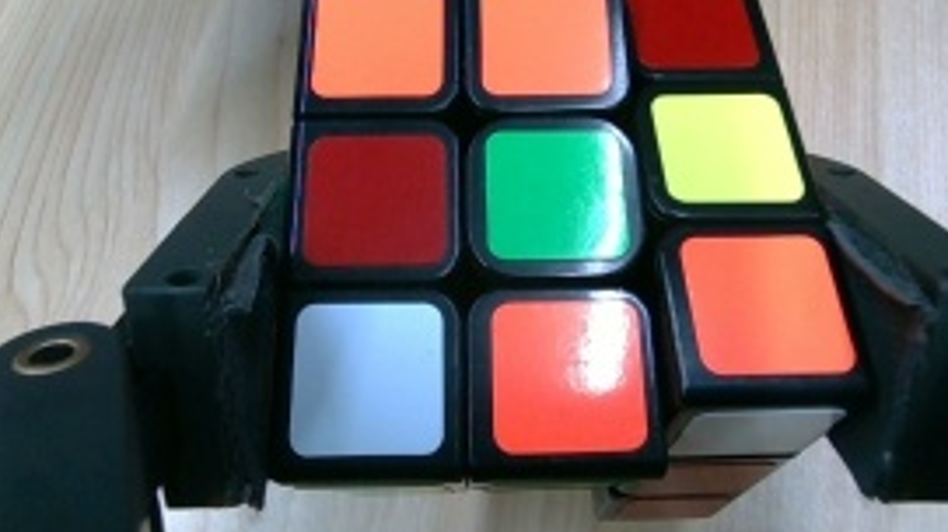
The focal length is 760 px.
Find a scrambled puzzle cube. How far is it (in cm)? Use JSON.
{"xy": [540, 215], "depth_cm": 8.6}
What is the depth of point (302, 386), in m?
0.08
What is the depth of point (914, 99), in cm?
17.1
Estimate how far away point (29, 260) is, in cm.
18.9
